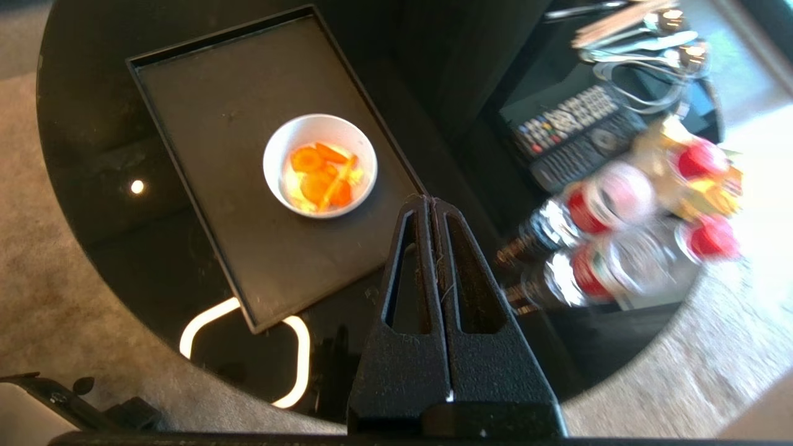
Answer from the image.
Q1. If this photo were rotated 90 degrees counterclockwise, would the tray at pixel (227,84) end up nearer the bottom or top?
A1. bottom

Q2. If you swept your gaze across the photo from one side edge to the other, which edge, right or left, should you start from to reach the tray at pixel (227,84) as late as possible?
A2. right

